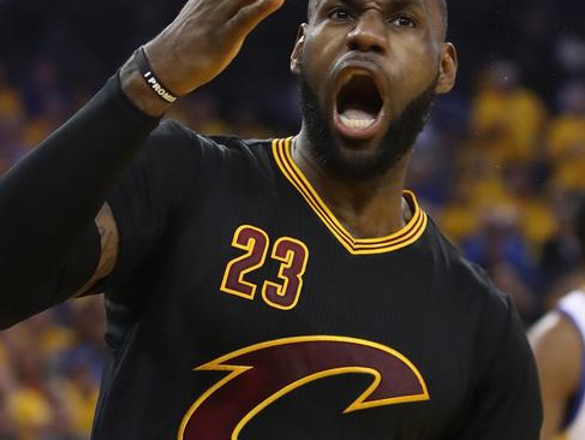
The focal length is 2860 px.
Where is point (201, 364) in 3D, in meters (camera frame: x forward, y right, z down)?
(5.09, -0.16, 0.26)

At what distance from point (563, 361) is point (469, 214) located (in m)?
9.74

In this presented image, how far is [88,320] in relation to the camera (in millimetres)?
15954

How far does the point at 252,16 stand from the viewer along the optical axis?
4358 millimetres

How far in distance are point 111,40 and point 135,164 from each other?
1676cm

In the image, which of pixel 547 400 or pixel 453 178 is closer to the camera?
pixel 547 400

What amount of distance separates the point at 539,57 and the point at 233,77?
302cm

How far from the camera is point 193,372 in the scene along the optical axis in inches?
201

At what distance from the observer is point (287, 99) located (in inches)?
867

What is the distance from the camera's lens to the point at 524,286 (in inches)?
719

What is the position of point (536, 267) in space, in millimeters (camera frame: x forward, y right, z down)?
(19206, 1639, 319)

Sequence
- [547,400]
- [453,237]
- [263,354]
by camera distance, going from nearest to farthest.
[263,354] → [547,400] → [453,237]

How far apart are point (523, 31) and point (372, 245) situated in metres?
18.2

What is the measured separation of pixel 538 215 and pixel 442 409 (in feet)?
49.0

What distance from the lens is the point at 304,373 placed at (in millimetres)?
5189

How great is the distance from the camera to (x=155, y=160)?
504cm

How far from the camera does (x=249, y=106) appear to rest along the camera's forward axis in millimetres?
21718

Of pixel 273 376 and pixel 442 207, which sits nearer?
pixel 273 376

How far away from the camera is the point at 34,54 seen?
70.7ft

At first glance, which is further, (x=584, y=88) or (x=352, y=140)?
(x=584, y=88)

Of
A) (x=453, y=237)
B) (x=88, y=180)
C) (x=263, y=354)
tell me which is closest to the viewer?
(x=88, y=180)

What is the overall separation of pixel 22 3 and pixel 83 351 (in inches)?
253

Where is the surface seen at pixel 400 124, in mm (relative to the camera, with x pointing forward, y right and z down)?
(5497, 208, -184)
